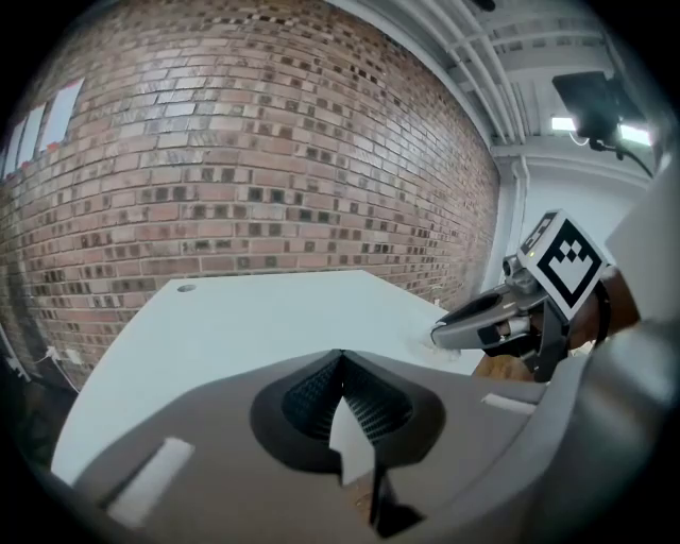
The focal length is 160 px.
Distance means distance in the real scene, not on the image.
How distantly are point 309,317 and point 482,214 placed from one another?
2.374m

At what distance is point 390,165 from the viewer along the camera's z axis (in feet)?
2.306

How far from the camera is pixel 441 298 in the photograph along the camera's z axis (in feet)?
4.578

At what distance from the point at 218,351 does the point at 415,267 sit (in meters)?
1.111

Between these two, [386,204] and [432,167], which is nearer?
[386,204]

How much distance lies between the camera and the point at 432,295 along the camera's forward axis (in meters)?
1.289

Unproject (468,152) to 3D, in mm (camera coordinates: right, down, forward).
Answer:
(1253, -1142, 1069)

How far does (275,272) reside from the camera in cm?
59.7

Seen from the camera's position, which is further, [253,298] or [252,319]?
[253,298]

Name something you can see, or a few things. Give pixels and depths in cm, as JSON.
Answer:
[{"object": "brick wall", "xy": [245, 159], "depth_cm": 42.9}]

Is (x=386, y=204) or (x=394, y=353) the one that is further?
(x=386, y=204)

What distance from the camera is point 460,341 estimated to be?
135mm

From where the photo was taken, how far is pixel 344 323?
339 mm

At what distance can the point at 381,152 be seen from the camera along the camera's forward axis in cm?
65.9

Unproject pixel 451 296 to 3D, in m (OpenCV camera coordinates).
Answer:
(1.247, 0.287, 1.536)

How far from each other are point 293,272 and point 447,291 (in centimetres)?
155.0

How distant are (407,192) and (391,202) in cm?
14.5

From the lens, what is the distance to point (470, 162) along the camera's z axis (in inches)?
44.14
